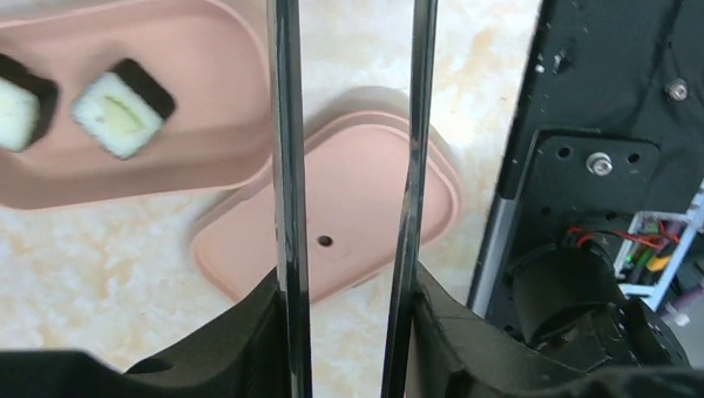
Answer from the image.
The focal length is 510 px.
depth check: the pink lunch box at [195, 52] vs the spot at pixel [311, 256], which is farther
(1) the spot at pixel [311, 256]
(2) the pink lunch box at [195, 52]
(1) the spot at pixel [311, 256]
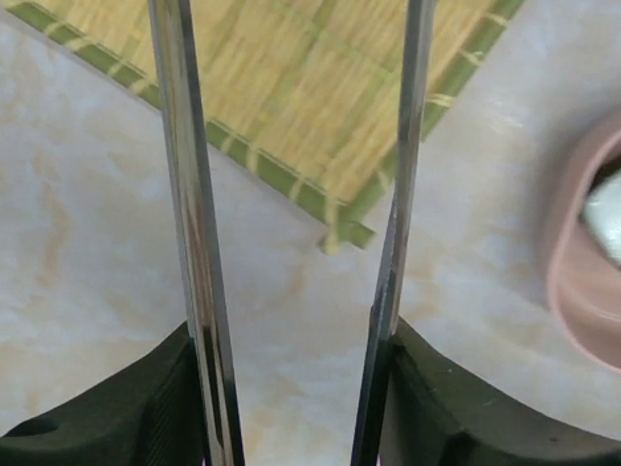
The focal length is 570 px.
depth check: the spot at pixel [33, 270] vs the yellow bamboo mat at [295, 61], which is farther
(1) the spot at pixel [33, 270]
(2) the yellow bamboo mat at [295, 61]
(1) the spot at pixel [33, 270]
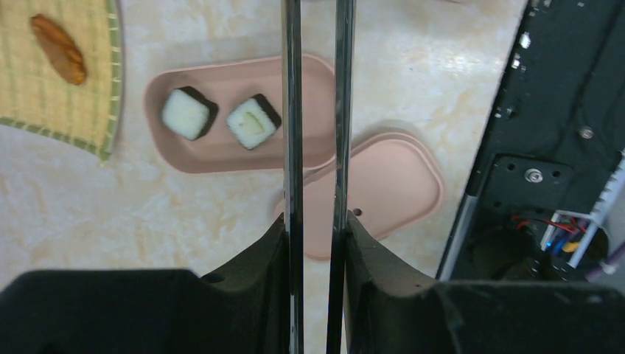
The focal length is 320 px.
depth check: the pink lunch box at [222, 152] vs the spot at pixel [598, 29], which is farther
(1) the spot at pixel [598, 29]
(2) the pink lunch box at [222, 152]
(2) the pink lunch box at [222, 152]
